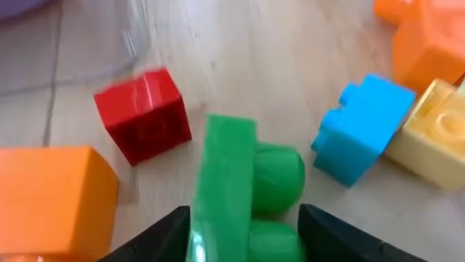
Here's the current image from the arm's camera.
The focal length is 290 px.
- If the camera pans steadily, which direction, left or right, keeps the orange block at (23, 201) in view the longest?
- left
- If the small red block at (140, 104) were mistakenly moved to exactly where the orange block at (23, 201) is, would it shift to the left or right?
- left
- If this image were displayed mirrored, would the small red block at (140, 104) show up on the left or right half?
- right
- Which of the orange block at (23, 201) or the small red block at (140, 104) would a wiper moving upward from the image's bottom border reach sooner?
- the orange block
